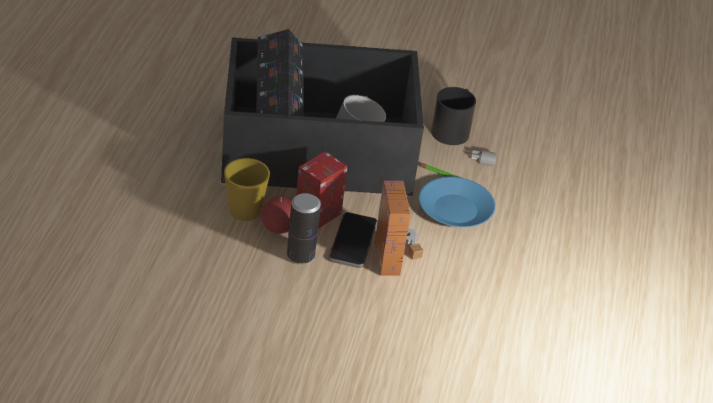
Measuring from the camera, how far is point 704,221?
8.756 feet

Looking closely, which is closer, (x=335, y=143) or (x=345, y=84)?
(x=335, y=143)

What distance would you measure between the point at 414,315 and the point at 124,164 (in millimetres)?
673

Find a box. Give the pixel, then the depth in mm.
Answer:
(324,185), 2469 mm

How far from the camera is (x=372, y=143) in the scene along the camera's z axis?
2551mm

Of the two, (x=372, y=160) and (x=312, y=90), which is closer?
(x=372, y=160)

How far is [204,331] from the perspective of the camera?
7.574 feet

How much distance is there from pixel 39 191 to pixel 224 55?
0.591 metres

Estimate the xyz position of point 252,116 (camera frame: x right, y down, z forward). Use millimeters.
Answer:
(-196, -161, 2506)

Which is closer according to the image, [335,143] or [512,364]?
[512,364]

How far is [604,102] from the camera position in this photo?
2946 millimetres

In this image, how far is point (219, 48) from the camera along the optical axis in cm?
296.1

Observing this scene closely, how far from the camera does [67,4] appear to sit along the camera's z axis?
303.3 centimetres

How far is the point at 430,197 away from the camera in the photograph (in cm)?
262.4

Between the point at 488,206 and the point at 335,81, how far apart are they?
42.5cm

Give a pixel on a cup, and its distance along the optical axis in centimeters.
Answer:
(245, 187), 246.3 centimeters

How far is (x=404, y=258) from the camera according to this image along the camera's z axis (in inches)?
98.42

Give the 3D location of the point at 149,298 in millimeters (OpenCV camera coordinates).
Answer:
(-368, 172, 2355)

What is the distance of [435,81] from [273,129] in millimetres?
549
